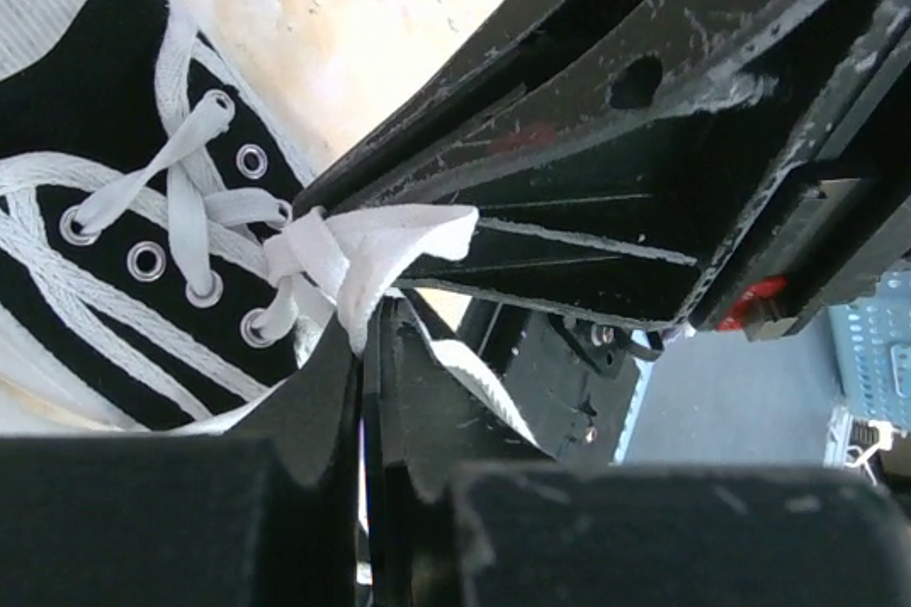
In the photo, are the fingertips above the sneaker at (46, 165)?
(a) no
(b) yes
(a) no
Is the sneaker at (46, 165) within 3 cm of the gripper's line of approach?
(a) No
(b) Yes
(a) No
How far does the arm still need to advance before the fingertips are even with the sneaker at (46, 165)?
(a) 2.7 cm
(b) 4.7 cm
(a) 2.7 cm
